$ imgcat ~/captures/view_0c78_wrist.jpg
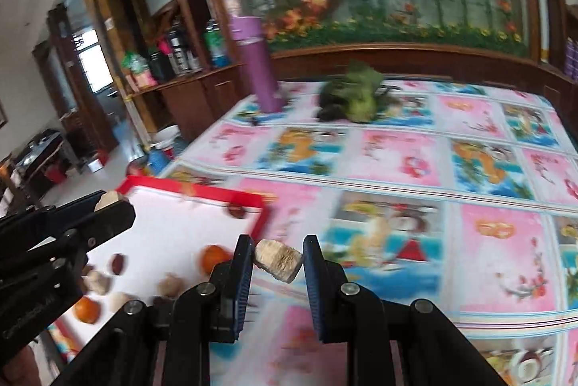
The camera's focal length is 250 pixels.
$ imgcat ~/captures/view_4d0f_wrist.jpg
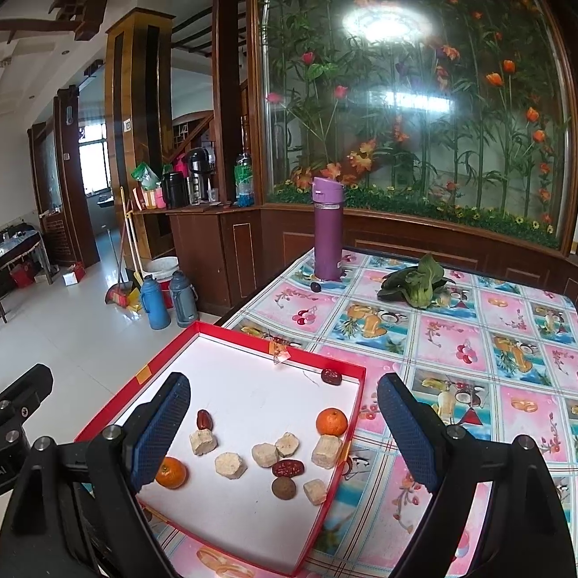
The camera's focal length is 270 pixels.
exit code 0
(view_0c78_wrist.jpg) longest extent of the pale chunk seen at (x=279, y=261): 23 mm.
